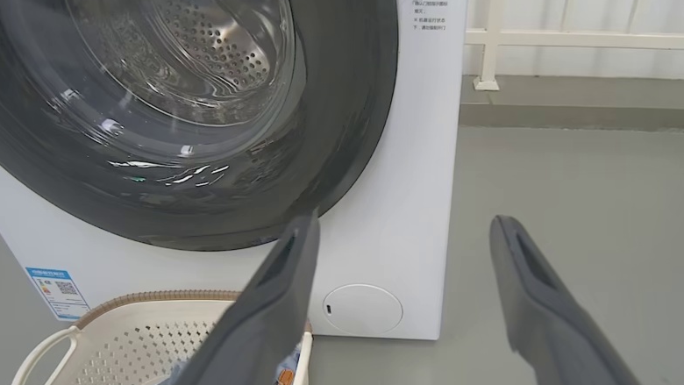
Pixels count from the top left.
From the lens, the surface at (482, 109) is about one hundred sixteen centimetres away.
Between the surface at (407, 143) and the surface at (405, 34), the one that lies farther from the camera is the surface at (407, 143).
The picture puts the surface at (518, 122) at a depth of one hundred seventeen centimetres.
Comparing how far the surface at (530, 46) and the surface at (149, 246) are from the camera, the nearer is the surface at (149, 246).
A string stretched from the surface at (530, 46) to the surface at (482, 109) would measure twenty-two centimetres.
The 3D distance between the surface at (392, 4) and the surface at (149, 246) comes to forty-two centimetres.
From where the picture was taken, the surface at (392, 4) is about thirty-one centimetres away.
